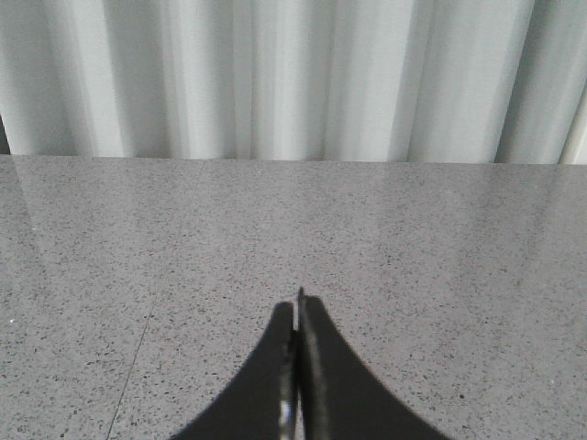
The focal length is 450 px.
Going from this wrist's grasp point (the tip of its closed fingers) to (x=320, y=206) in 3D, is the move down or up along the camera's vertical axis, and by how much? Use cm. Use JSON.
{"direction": "up", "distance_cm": 3.5}

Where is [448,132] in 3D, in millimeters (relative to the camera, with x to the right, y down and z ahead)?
(242, -118, 694)

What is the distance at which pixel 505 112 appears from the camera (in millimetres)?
682

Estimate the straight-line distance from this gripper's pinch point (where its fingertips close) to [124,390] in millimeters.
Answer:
252

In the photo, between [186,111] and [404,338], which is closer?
[404,338]

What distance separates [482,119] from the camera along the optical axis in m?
0.67

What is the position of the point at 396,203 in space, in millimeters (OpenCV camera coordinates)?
(135, -7, 577)

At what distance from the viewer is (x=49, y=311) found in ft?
1.26

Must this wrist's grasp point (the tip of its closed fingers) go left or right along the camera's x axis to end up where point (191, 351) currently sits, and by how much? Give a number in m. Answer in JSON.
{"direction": "left", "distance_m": 0.080}

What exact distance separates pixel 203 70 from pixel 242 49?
2.45 inches

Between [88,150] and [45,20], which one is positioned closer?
[45,20]

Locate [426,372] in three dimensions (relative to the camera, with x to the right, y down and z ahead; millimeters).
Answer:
(102, 123, 343)

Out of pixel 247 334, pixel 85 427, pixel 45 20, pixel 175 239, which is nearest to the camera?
pixel 85 427

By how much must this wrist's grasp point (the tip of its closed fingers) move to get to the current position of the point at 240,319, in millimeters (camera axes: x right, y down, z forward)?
(-45, 61, 267)

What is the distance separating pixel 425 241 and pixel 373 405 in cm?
45.4

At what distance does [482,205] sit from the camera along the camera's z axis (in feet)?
1.91

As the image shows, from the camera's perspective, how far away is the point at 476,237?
1.678ft

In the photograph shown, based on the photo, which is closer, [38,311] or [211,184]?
[38,311]

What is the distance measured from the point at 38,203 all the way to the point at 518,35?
2.163 feet

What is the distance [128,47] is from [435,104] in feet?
1.44

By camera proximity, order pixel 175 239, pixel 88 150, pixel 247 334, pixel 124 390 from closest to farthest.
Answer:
pixel 124 390 < pixel 247 334 < pixel 175 239 < pixel 88 150

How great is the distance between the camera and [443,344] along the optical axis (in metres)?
0.37

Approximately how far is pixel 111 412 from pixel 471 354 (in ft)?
0.88

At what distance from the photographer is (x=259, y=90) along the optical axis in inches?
25.68

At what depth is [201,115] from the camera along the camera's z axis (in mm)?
642

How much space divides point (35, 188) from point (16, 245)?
131 mm

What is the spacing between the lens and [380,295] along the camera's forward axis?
0.42 meters
